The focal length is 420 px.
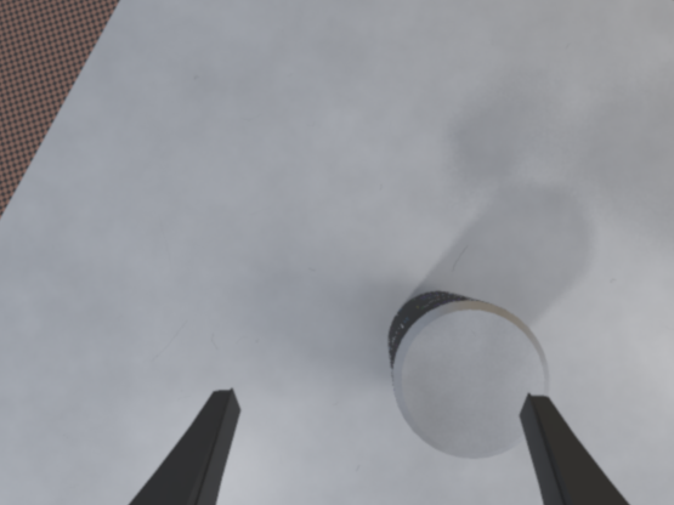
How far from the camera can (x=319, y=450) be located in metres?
0.307

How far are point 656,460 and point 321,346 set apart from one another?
0.249 metres

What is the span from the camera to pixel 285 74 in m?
0.323

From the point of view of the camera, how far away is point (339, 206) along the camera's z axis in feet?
1.029

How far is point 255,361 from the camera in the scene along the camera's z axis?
1.032ft

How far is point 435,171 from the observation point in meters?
0.308

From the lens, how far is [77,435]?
0.325 meters

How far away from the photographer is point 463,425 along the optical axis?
0.630ft

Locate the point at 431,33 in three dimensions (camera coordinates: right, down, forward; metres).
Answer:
(0.073, -0.168, 0.313)

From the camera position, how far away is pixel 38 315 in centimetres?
33.3

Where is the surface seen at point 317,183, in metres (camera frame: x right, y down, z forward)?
(-0.015, -0.052, 0.316)

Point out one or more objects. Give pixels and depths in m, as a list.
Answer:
- can [464, 373]: 0.193 m

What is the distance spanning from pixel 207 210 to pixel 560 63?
29.0 centimetres

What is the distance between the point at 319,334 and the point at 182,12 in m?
0.275

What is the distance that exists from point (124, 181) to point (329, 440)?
0.250 metres
